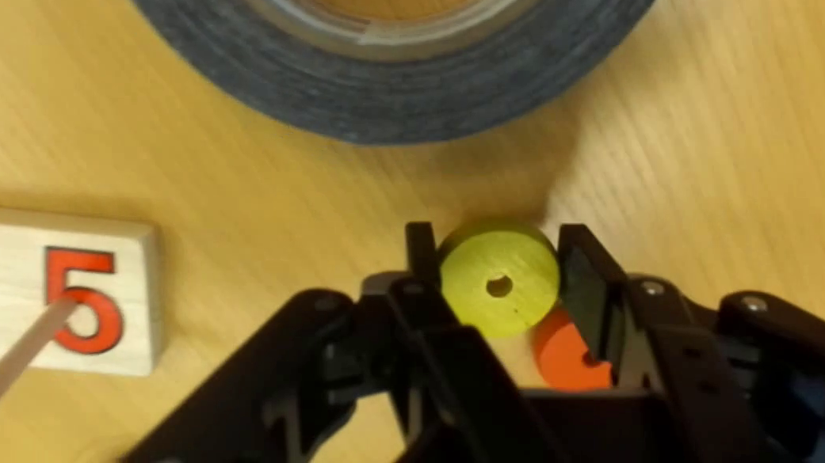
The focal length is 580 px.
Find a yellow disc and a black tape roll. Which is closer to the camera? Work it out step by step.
Yellow disc: pixel (497, 309), depth ≈ 16.7 cm
Black tape roll: pixel (374, 103), depth ≈ 12.6 cm
Compare the depths: 12.6 < 16.7
Closer: black tape roll
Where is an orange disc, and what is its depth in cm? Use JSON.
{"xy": [566, 360], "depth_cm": 19.6}
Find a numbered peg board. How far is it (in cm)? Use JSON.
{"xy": [138, 272], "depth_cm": 18.5}
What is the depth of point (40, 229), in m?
0.18
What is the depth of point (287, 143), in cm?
18.0
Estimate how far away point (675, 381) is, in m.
0.09
